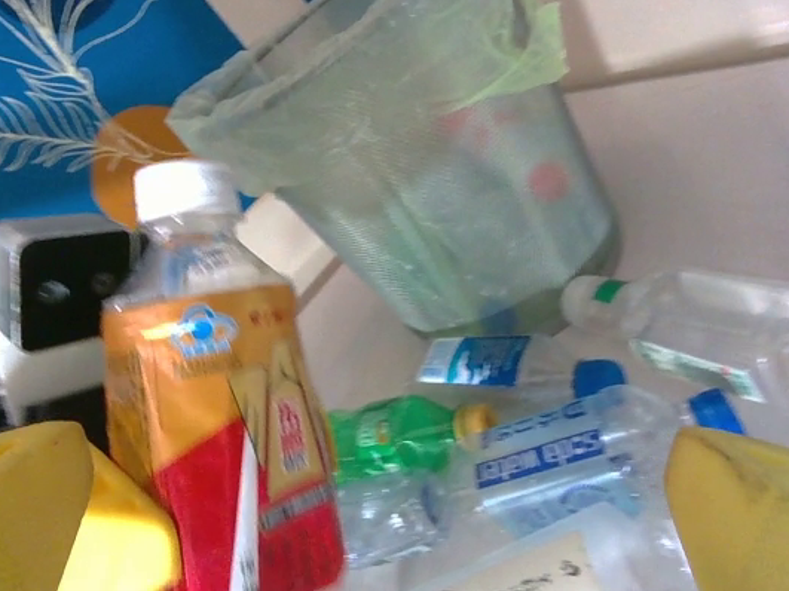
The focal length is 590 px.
how far is the white cap located at (176, 186) away from the gripper tips
4.3 inches
